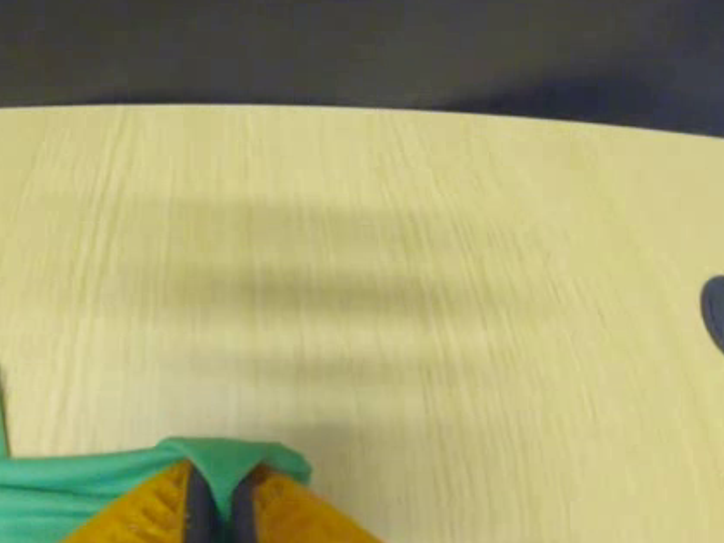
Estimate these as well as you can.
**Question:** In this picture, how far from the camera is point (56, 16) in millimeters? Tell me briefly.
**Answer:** About 183 mm from the camera.

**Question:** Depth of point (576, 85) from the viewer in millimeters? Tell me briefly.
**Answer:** Somewhere near 279 mm.

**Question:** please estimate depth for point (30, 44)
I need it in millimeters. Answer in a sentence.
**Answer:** I'd estimate 192 mm.

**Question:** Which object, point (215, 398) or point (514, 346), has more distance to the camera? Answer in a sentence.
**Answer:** Point (514, 346) is more distant.

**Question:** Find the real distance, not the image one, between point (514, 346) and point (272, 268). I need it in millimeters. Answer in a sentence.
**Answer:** That's roughly 93 mm.

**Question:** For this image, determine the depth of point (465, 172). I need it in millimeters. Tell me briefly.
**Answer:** 252 mm from the camera.

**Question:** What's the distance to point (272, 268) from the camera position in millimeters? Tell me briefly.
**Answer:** Depth: 197 mm.

